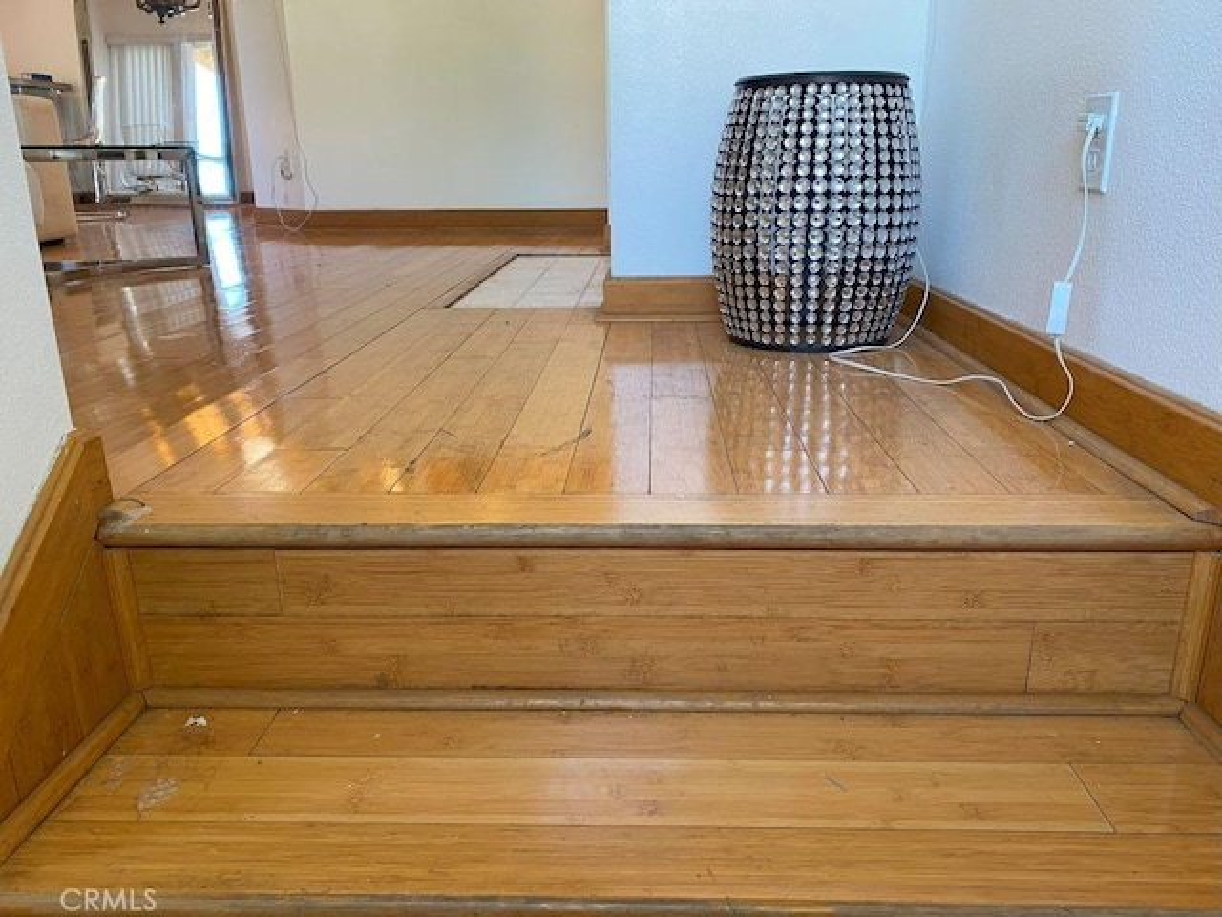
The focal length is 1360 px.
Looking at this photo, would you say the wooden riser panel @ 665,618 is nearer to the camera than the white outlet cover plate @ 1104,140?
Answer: Yes.
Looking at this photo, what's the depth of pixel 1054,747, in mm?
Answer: 1231mm.
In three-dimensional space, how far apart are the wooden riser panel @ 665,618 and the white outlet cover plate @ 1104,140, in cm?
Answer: 73.0cm.
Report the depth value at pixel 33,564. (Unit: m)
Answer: 1.199m.
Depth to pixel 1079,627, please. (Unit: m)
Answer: 1.275m.
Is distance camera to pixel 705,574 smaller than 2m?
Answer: Yes.
